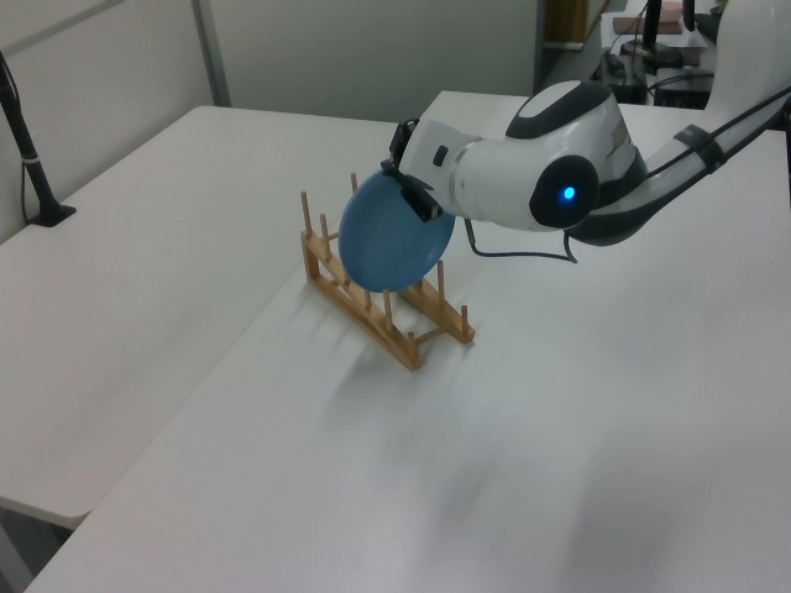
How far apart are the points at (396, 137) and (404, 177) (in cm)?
5.1
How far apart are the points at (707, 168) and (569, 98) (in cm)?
17.8
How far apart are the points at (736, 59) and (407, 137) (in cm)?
36.5
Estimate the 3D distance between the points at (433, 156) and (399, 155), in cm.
16.7
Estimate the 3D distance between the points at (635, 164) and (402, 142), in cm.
28.7
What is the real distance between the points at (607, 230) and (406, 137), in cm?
27.1
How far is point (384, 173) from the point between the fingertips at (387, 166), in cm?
1.7
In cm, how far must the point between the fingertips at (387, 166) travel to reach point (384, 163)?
1.9
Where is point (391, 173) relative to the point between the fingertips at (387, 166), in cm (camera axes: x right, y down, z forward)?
0.5, 1.4, -2.7
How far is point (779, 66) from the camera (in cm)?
73.2
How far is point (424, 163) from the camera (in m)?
0.785
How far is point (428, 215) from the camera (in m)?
0.941
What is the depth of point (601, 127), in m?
0.728
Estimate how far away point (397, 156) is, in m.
0.949
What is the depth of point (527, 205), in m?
0.697
